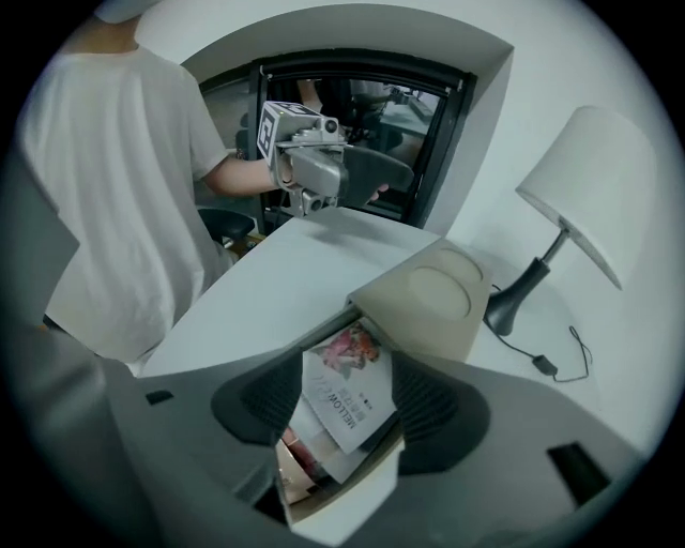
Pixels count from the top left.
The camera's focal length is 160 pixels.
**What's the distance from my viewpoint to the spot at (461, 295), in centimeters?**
Approx. 17.0 centimeters

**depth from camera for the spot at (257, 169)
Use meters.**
Approx. 0.275 meters

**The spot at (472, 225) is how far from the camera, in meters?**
Approx. 0.408 meters

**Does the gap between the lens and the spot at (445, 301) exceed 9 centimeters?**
Yes

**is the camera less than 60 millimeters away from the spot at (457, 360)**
No

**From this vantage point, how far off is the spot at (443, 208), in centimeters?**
Approx. 52.8 centimeters

